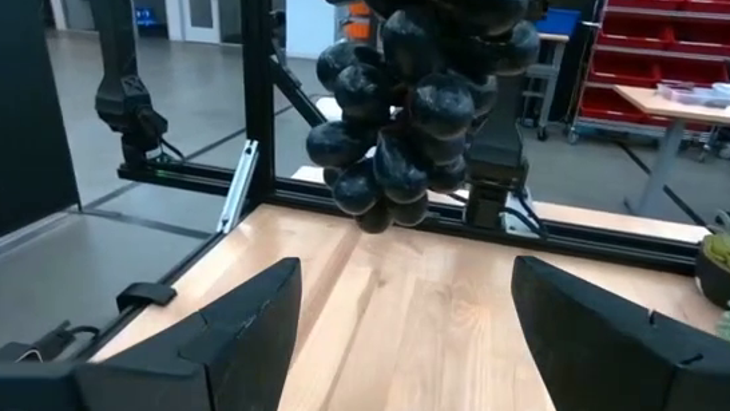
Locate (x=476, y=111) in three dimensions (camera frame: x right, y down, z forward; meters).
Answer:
(0.033, -0.028, 0.128)

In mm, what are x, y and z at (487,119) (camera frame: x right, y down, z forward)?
(167, -117, 588)

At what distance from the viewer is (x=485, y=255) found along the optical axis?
60.5cm

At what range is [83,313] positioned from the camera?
155.5 cm

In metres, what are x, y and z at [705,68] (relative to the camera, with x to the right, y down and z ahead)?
(2.659, -1.065, 3.329)

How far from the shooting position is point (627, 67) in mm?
3456

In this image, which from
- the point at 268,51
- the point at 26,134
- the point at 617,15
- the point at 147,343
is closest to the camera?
the point at 147,343

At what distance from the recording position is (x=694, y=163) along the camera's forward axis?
11.156 feet

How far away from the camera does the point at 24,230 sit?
2.018 m

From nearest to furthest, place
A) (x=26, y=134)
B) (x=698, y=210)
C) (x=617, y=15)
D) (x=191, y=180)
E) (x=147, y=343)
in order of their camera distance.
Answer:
(x=147, y=343)
(x=191, y=180)
(x=26, y=134)
(x=698, y=210)
(x=617, y=15)

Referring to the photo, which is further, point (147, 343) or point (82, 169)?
point (82, 169)

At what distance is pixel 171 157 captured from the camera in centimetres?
76.6

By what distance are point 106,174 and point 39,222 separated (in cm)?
61.8

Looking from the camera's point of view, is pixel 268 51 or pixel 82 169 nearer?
pixel 268 51

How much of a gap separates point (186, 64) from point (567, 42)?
422.9 cm

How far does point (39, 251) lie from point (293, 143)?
1.722 m

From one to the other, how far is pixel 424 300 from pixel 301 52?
16.881 ft

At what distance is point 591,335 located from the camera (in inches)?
2.95

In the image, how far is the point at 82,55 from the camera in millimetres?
4584

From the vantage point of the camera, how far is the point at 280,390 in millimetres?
90

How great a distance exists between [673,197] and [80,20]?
5.937m

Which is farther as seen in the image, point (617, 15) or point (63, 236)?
point (617, 15)

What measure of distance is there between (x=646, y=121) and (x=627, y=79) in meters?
0.376
